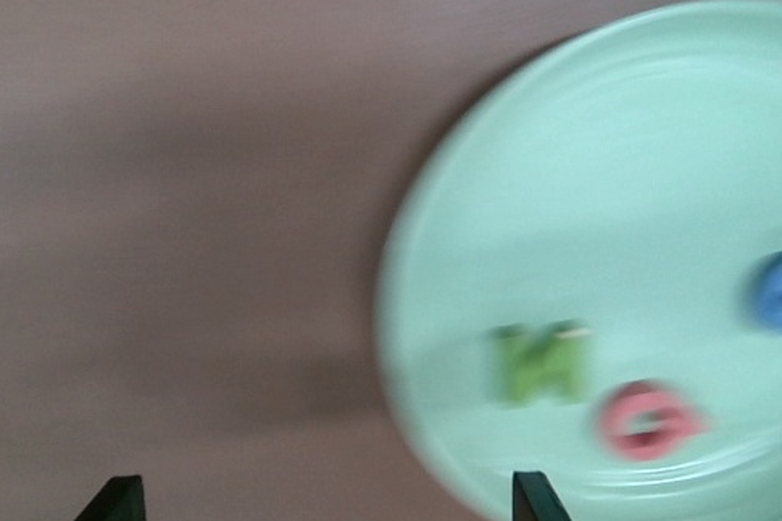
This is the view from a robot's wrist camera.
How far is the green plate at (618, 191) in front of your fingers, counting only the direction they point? 6.0 cm
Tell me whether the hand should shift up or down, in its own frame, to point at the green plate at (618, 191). up
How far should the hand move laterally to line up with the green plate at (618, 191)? 9.7 cm right
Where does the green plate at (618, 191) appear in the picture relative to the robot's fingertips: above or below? above
